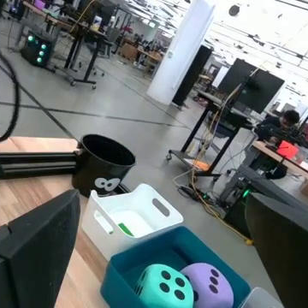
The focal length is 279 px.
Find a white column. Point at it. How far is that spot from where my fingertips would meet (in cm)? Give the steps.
Where the fingertips would meet: at (164, 202), depth ≈ 10.9 cm
White column: at (178, 47), depth ≈ 550.1 cm
Forward = object depth - fingertip depth = 550.1 - 10.9 = 539.2 cm
Right of the fingertips ≈ 79.5 cm
Down from the fingertips ≈ -215.0 cm
Straight-line distance = √(forward² + right² + down²) = √(539.2² + 79.5² + (-215.0)²) = 585.9 cm
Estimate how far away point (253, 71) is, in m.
3.18
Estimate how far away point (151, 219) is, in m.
0.68
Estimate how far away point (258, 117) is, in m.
3.49
